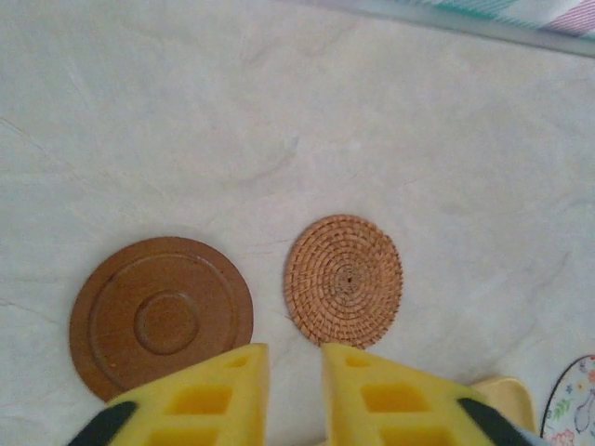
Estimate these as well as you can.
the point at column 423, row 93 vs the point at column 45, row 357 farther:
the point at column 423, row 93
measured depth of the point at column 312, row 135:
12 in
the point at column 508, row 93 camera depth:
16 in
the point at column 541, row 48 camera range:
17 in
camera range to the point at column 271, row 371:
10 in
